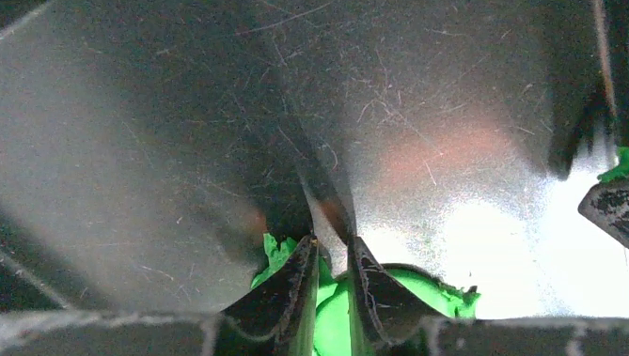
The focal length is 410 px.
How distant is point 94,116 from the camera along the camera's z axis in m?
0.126

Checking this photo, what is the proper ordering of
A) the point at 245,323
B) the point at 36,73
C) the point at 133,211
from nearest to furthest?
the point at 245,323, the point at 36,73, the point at 133,211

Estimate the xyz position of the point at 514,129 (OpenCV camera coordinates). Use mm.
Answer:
(67, -16, 131)

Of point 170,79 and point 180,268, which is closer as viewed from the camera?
point 170,79

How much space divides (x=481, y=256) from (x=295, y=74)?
0.103m

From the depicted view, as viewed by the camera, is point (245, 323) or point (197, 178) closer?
point (245, 323)

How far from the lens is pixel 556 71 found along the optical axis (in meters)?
0.122

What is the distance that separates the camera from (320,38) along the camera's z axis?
4.56 inches

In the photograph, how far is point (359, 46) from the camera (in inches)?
4.60

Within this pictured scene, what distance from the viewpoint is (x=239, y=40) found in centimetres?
11.5

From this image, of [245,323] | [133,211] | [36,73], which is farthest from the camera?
[133,211]

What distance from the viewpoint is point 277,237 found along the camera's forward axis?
14.8 centimetres

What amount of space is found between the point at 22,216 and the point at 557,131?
184 mm

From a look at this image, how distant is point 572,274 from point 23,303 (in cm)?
22.4

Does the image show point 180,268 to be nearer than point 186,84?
No

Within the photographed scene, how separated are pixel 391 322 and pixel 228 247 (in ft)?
0.298

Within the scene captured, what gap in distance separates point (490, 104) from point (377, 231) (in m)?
0.059

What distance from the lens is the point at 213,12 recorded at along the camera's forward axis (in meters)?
0.112

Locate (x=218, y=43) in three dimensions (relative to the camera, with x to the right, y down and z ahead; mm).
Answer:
(-27, -37, 116)

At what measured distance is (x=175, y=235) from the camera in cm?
14.6

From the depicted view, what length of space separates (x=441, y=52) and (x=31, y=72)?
11.8 centimetres

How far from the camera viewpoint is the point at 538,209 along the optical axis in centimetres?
14.8

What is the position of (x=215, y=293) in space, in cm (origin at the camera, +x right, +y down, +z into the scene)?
(-3.9, 4.6, 16.1)
